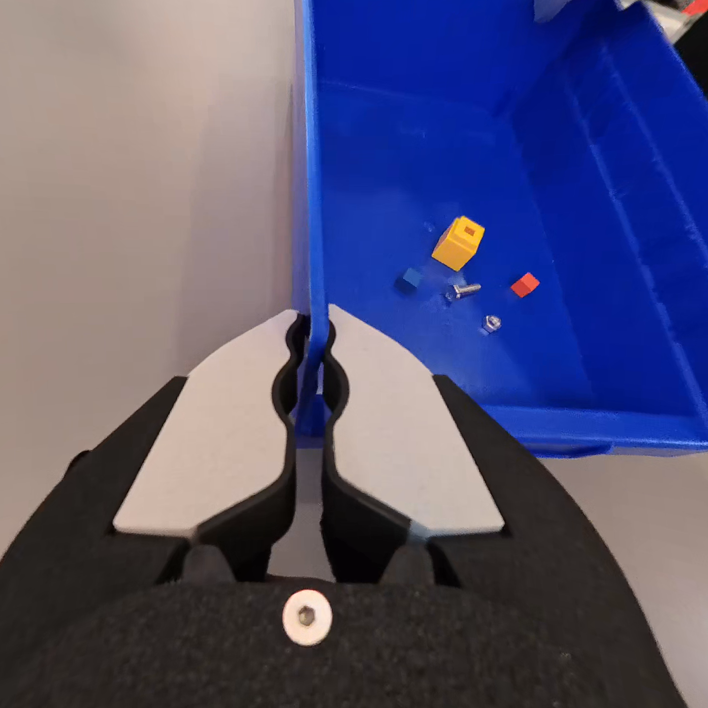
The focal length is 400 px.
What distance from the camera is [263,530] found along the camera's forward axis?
0.071 meters

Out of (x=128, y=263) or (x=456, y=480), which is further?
(x=128, y=263)

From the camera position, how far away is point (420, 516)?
67mm

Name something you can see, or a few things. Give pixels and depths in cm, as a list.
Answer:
- small blue cube (409, 279): 23.3 cm
- grey table (46, 176): 20.5 cm
- blue plastic drawer bin (414, 38): 28.1 cm
- nut (491, 323): 25.3 cm
- silver bolt (462, 291): 24.6 cm
- yellow block (457, 245): 24.4 cm

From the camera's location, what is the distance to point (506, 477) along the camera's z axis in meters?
0.075

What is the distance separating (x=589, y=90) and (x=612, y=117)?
3.4 centimetres

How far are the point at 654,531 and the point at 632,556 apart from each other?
0.024 meters

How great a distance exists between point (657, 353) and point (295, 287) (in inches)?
7.66

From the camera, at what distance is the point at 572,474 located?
0.248 m

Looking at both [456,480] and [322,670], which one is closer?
[322,670]

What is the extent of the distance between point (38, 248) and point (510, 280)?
0.282 meters

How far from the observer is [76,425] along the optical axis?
171mm

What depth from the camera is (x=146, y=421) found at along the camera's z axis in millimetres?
79

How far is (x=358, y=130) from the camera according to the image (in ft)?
0.934

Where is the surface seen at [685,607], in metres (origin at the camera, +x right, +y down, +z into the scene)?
(0.177, 0.137, 0.241)

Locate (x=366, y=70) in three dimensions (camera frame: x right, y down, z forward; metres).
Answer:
(0.007, -0.215, 0.296)

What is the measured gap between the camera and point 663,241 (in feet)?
0.756

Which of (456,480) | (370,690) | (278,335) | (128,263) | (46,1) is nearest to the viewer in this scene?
(370,690)
